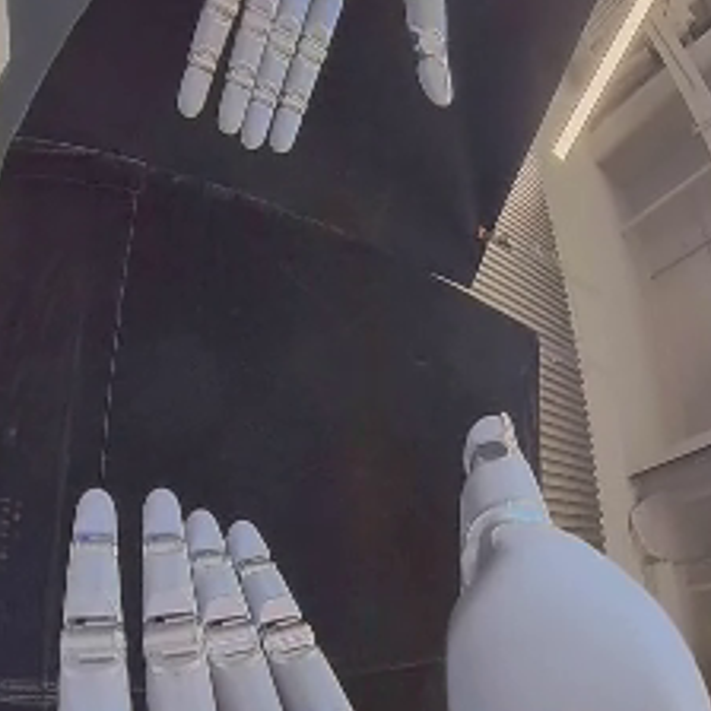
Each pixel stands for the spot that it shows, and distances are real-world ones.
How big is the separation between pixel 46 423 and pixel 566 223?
2286 mm

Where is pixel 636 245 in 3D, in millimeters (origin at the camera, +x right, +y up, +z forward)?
(1800, 670, 2471)

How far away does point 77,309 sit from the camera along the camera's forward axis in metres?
0.718

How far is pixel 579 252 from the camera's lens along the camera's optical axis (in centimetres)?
208.7

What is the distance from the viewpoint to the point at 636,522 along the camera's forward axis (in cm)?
166.1

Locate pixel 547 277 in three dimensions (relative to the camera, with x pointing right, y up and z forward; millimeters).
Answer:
(854, 312, 1842)

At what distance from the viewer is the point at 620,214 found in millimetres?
2563

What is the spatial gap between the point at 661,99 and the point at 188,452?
292.6cm

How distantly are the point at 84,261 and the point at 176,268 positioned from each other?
0.604 ft

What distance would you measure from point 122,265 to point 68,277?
107 mm

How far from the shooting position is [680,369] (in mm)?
2082

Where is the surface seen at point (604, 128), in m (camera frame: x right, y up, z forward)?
(1.636, 1.331, 2.570)

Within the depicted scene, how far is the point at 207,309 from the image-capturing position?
823 mm

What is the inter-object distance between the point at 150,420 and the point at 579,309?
1887 millimetres

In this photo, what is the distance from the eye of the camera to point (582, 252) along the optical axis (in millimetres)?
2104

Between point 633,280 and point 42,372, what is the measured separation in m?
2.900

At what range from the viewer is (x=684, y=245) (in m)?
2.122

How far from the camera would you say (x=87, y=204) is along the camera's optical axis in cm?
74.2
